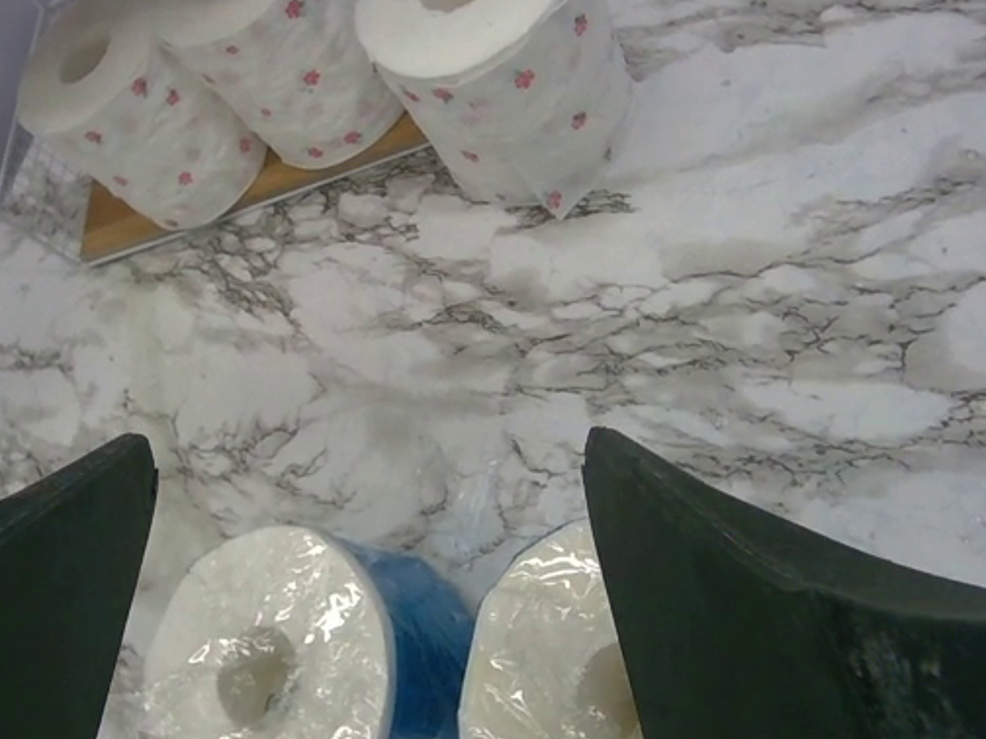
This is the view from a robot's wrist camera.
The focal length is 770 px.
fingertips to the blue-printed paper roll at pixel 306,663 along approach axis: 0.008 meters
lateral gap to the blue-printed paper roll at pixel 306,663: 0.026 meters to the left
